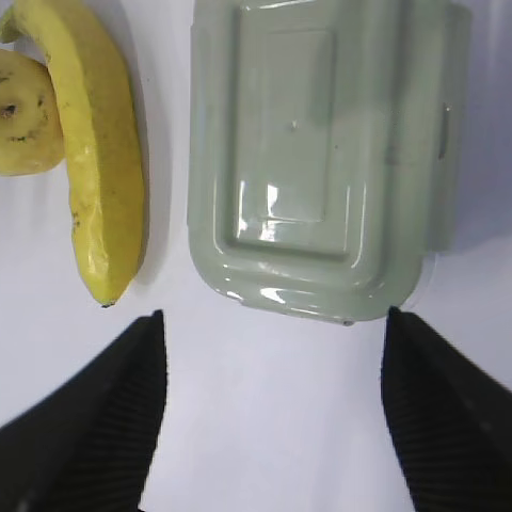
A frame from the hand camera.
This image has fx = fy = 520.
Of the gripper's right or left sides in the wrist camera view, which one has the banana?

Left

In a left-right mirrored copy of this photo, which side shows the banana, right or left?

Right

